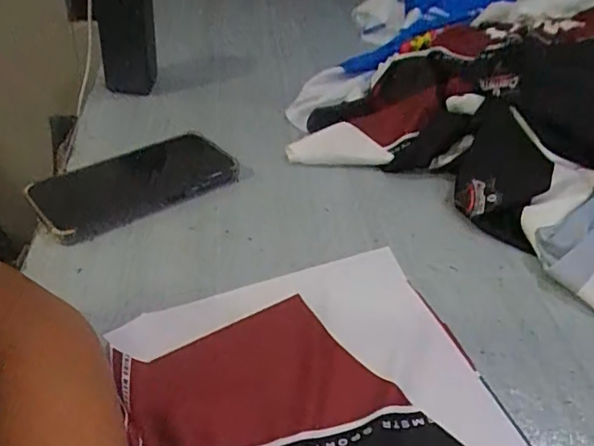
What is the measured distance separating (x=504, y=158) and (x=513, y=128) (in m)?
0.03

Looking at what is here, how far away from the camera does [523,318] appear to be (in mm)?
388

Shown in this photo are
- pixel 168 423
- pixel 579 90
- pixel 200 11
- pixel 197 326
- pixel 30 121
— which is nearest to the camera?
pixel 168 423

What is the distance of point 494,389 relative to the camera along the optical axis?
1.141ft

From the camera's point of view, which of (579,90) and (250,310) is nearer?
(250,310)

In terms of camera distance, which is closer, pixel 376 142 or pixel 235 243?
pixel 235 243

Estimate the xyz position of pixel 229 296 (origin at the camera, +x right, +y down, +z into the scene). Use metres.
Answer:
(-0.047, 0.052, 0.385)

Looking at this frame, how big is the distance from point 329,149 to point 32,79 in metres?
0.38

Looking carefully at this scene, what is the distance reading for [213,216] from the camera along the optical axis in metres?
0.46

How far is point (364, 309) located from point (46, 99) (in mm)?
468

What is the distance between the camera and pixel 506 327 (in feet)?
1.26

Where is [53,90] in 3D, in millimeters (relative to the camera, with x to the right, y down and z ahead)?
(-284, -155, 633)

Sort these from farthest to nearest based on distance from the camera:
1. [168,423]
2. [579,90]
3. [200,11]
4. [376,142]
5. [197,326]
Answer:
[200,11]
[376,142]
[579,90]
[197,326]
[168,423]

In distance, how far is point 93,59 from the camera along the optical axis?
62.6 cm

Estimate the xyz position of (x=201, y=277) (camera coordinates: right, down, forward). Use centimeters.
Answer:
(-7.0, 4.1, 40.3)

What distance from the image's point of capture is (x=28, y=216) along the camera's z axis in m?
0.67

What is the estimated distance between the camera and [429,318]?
1.250 feet

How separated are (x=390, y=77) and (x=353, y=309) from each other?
0.789 ft

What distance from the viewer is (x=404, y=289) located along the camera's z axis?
0.40 meters

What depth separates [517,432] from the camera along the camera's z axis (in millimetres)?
322

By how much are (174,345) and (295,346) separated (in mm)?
78

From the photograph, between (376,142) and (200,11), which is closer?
(376,142)

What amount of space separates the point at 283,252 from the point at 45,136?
383mm
